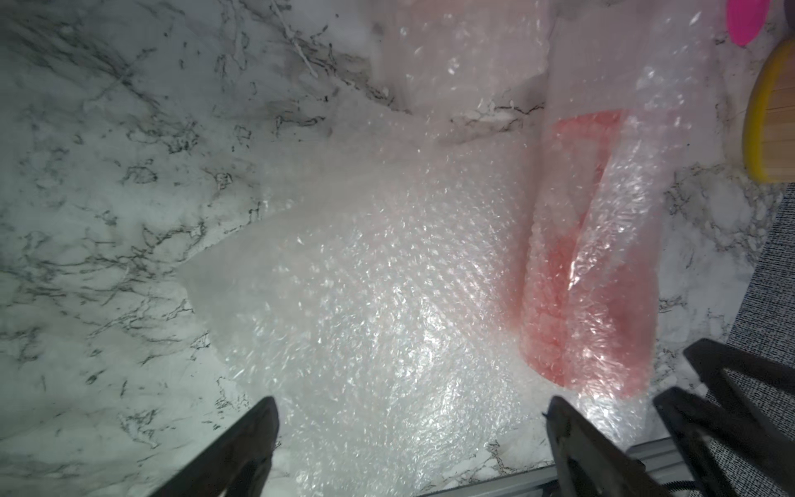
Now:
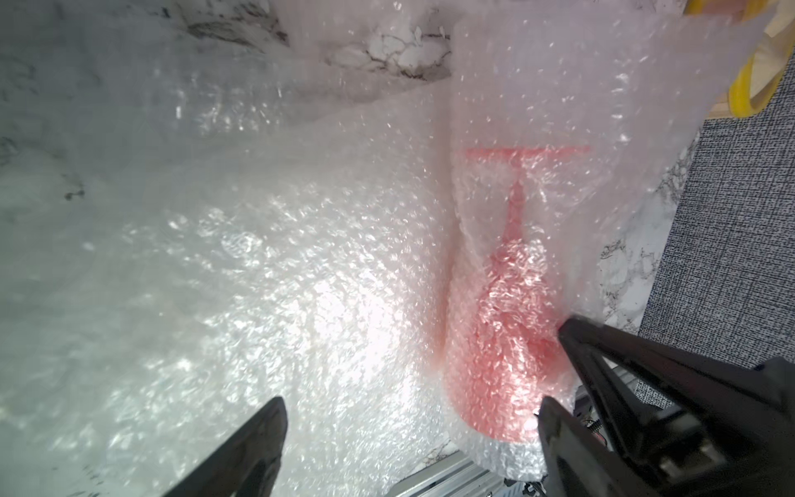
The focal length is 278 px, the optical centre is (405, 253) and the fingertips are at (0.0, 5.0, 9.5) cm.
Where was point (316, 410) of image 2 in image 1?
[377, 393]
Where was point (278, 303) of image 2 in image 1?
[368, 297]
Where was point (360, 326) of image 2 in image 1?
[418, 327]
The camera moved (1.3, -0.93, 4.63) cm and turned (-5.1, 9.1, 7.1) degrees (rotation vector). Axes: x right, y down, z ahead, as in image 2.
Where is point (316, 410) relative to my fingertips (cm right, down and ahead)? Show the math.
In image 1: (377, 393)
Lens distortion: small
With the camera's turn undone = (377, 393) rotated by (5.1, -9.1, -7.1) degrees = (349, 371)
Disparity in y = 371 - 410 = -39 px
Pixels from centre = 371 - 253 = 118 px
Depth = (focal length * move down - pixels from centre * move ahead) / disparity = (278 * (-0.93) - 118 * 4.63) / (-39) = (-258.54 - 546.34) / (-39) = -804.88 / (-39) = 20.6 cm
Right of the camera ~ -6.7 cm
Down from the camera ~ 10.9 cm
From the fingertips = (right, down, depth) - fingertips = (-6.7, 10.9, 20.6) - (0.0, 5.0, 9.5) = (-6.7, 5.9, 11.1) cm
Between the fingers? no
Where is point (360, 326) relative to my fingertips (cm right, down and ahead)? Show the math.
In image 1: (418, 327)
Lens distortion: small
With the camera's turn undone = (418, 327) rotated by (5.1, -9.1, -7.1) degrees = (381, 302)
Disparity in y = 302 - 326 = -24 px
Pixels from centre = 302 - 253 = 49 px
Depth = (focal length * move down - pixels from centre * move ahead) / disparity = (278 * (-0.93) - 49 * 4.63) / (-24) = (-258.54 - 226.87) / (-24) = -485.41 / (-24) = 20.2 cm
Right of the camera ~ -3.3 cm
Down from the camera ~ 5.0 cm
From the fingertips = (right, down, depth) - fingertips = (-3.3, 5.0, 20.2) - (0.0, 5.0, 9.5) = (-3.3, 0.0, 10.7) cm
Between the fingers? no
